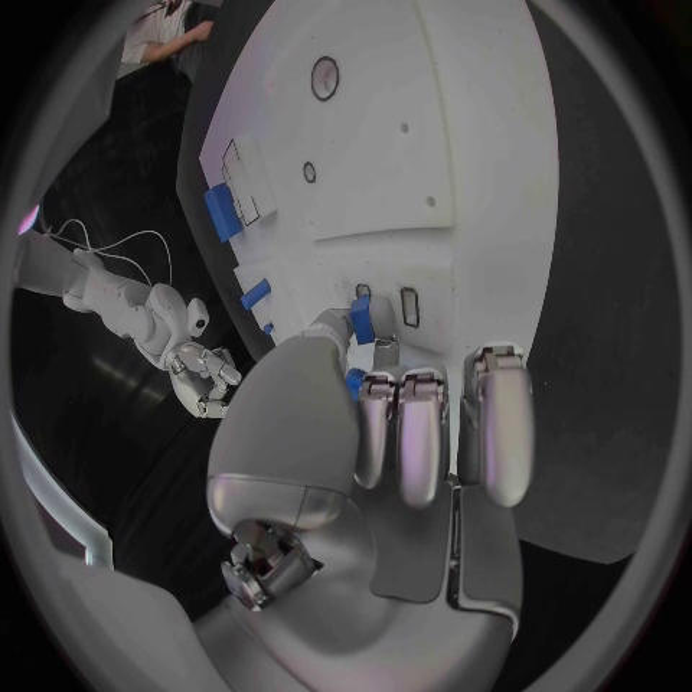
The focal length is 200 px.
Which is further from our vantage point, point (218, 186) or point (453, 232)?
point (218, 186)

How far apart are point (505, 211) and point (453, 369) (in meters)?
0.092

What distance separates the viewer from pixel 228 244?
0.990ft

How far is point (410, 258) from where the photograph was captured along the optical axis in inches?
4.15

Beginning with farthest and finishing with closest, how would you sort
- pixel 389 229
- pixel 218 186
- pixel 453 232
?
pixel 218 186 → pixel 389 229 → pixel 453 232

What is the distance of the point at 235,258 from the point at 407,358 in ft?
1.065

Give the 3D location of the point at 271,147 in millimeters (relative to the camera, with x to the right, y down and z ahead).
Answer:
(-64, -132, 122)

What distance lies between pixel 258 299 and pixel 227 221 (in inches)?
3.64

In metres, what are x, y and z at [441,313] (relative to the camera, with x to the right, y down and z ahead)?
(0.054, -0.016, 0.108)

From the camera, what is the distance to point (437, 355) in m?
0.135

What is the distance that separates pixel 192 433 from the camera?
3.639 ft

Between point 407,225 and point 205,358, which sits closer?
point 407,225

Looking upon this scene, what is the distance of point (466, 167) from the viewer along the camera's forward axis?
0.065m

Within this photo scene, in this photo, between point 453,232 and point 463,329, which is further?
point 463,329

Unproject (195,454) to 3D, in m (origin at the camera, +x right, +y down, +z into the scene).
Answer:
(-1.098, 0.609, 1.070)

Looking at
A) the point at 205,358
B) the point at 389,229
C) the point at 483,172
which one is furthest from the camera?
the point at 205,358

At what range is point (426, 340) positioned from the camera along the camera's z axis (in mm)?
126

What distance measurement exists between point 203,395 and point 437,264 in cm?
37.2

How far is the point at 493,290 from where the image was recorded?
0.282 ft

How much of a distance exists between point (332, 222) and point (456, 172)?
82 millimetres

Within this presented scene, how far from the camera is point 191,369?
275 millimetres

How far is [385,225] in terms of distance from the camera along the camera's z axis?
0.331ft

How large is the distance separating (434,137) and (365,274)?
0.264 ft
